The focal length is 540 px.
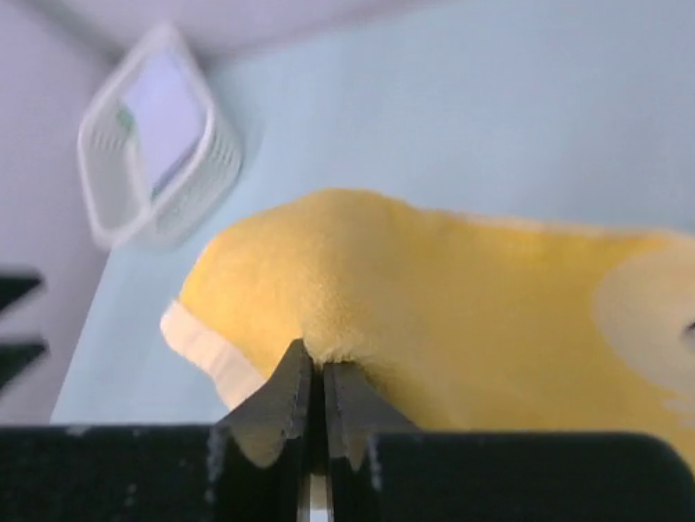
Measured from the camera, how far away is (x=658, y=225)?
40.5cm

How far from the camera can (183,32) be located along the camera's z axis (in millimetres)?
827

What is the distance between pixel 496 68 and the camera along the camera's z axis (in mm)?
538

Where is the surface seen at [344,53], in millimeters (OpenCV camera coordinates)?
(-3, -258, 673)

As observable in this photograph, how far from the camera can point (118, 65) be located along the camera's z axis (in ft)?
2.968

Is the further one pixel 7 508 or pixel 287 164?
pixel 287 164

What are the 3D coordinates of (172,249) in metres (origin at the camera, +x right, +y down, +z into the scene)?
(-0.236, -0.017, 0.729)

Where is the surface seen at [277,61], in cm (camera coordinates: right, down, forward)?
(-9.5, -27.7, 74.8)

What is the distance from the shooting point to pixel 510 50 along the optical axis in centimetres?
53.5

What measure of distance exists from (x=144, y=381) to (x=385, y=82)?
46.5 centimetres

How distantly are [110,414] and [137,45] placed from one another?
58.4cm

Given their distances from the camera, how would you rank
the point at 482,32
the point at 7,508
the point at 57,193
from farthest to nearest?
the point at 57,193, the point at 482,32, the point at 7,508

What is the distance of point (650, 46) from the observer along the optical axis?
1.507 ft

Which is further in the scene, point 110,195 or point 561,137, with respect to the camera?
point 110,195

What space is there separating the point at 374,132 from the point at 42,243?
556 millimetres

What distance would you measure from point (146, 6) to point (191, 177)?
0.314 meters

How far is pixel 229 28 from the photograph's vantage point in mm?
801

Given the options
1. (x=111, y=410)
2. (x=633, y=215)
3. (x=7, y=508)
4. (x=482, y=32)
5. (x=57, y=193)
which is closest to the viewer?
(x=7, y=508)

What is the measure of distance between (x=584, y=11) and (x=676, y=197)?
20.7 centimetres

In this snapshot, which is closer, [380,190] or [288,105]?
[380,190]

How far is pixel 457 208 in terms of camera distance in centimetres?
50.6

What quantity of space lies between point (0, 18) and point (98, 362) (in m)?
0.507

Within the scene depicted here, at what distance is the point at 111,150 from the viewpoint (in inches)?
32.73
